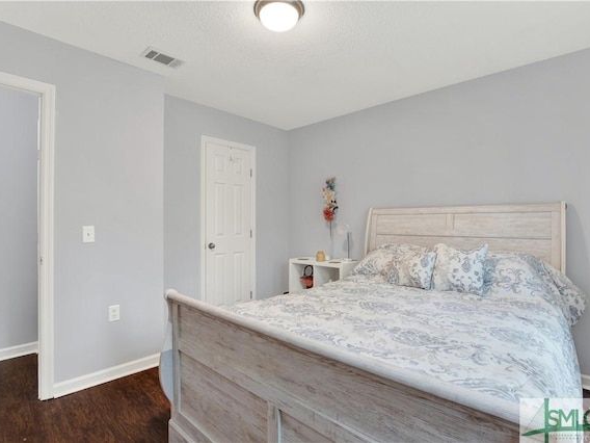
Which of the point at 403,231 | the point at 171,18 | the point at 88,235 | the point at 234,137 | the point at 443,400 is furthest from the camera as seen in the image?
the point at 234,137

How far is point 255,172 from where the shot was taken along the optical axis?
4.10 meters

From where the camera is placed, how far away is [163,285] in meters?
3.05

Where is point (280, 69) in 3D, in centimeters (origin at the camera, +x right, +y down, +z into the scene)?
(-12, -126, 269)

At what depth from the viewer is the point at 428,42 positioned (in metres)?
2.28

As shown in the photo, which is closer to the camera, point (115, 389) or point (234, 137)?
point (115, 389)

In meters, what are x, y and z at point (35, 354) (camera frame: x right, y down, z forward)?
(-2.35, 1.20, 2.94)

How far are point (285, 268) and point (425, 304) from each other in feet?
8.79

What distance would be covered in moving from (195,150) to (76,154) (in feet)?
4.35

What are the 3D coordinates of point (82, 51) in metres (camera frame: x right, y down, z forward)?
(-1.55, -1.24, 2.36)

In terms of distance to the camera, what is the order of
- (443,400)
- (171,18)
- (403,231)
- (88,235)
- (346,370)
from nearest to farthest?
(443,400)
(346,370)
(171,18)
(88,235)
(403,231)

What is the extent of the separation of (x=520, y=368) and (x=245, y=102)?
3210 mm

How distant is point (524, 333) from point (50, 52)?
3.27m

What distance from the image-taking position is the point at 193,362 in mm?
1602

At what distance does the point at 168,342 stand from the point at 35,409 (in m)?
1.14

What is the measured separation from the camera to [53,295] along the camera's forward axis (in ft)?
7.26

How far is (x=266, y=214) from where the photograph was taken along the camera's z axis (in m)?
4.23

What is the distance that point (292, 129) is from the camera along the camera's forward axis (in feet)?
14.6

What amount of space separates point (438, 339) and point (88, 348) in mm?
2371

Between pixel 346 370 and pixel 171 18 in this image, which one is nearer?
pixel 346 370

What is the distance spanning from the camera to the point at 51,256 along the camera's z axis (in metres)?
2.21

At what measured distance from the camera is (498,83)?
275 cm

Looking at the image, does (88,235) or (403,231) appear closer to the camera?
(88,235)
